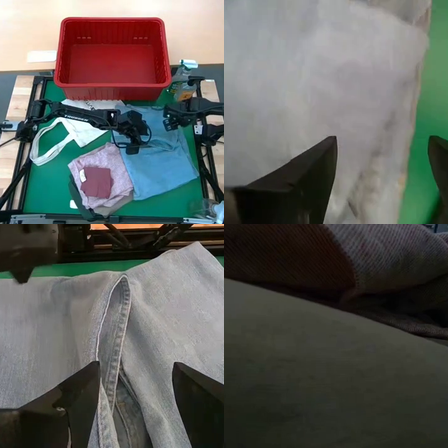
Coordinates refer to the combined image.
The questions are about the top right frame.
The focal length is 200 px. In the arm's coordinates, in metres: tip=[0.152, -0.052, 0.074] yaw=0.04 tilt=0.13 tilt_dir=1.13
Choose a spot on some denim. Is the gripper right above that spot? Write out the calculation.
Denim: at (279, 81)
Where the gripper would land: (371, 111)
Offset right in the image ≈ -0.080 m
Offset up in the image ≈ 0.028 m
Image right, in the arm's axes = (cos(yaw), sin(yaw)) = (cos(0.04), sin(0.04)) = (0.999, 0.040)
Image up, in the arm's axes = (-sin(yaw), cos(yaw)) = (-0.040, 0.999)
Move = offset right × image right + offset up × image up = -0.080 × (0.999, 0.040) + 0.028 × (-0.040, 0.999) = (-0.081, 0.025) m
Goal = tip + move = (0.152, -0.052) + (-0.081, 0.025) = (0.071, -0.027) m
Distance to move = √((-0.081)² + 0.025²) = 0.085 m
Lined up (within 0.02 m)? 0.085 ≥ 0.02, so no
